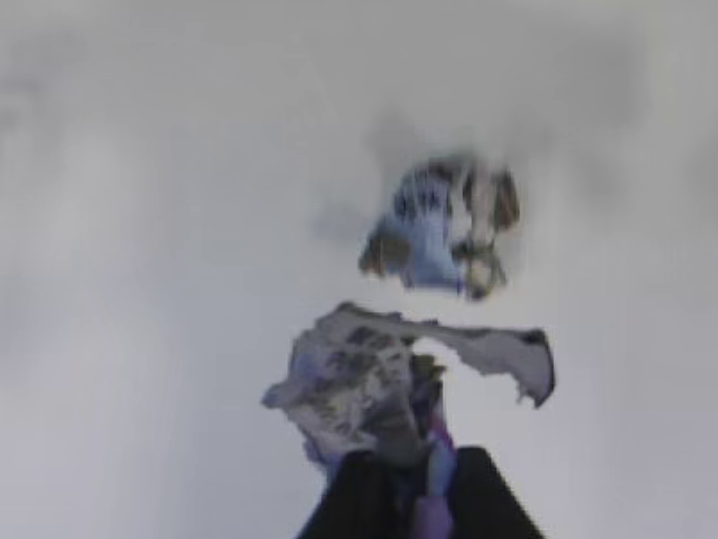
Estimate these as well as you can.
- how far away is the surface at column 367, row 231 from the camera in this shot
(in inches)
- Close to 9.4 inches.
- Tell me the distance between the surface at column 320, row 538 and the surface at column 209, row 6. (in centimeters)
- About 17.6 centimeters apart.
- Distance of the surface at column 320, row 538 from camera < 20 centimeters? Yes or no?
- Yes.
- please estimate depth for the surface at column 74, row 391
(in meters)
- It's roughly 0.251 meters from the lens.
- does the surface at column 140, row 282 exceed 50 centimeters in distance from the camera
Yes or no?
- No.
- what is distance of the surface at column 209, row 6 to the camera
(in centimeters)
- The depth is 23.5 centimeters.
